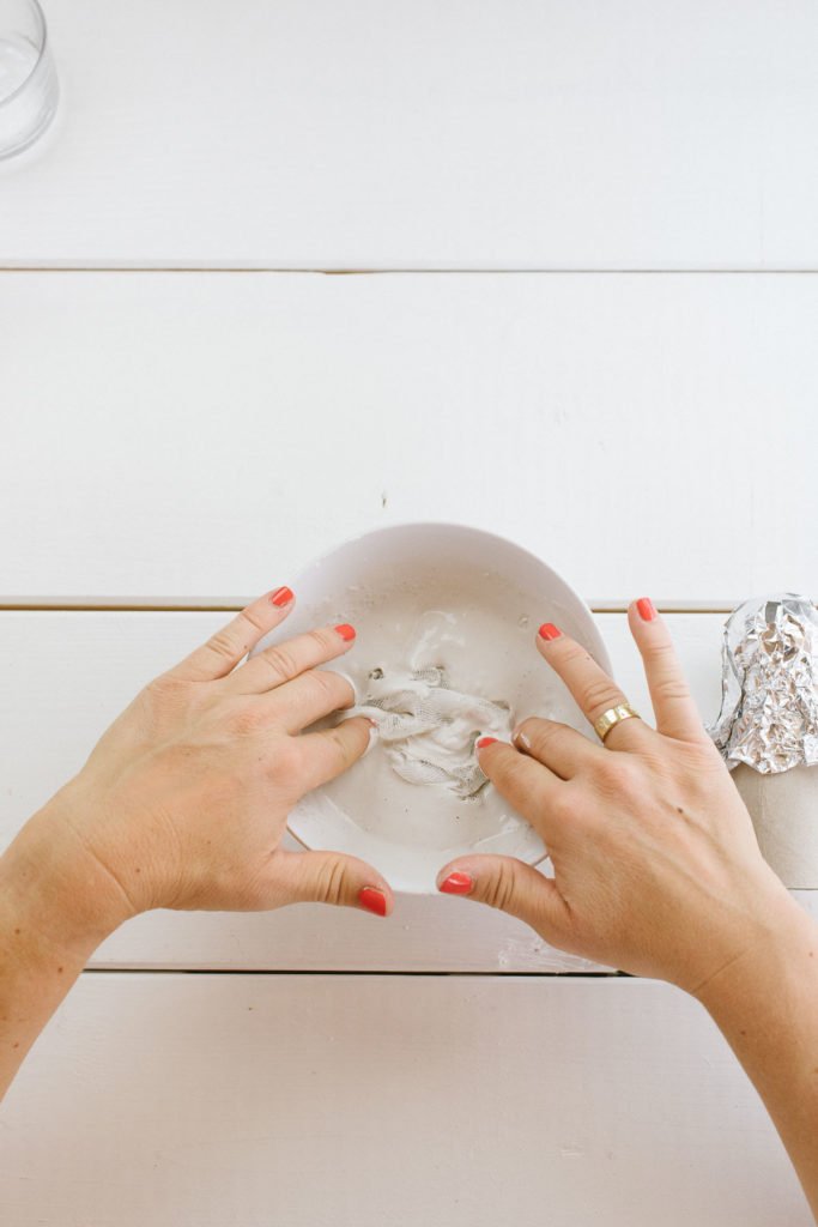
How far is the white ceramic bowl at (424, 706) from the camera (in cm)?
60.1
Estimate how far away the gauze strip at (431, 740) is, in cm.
61.0
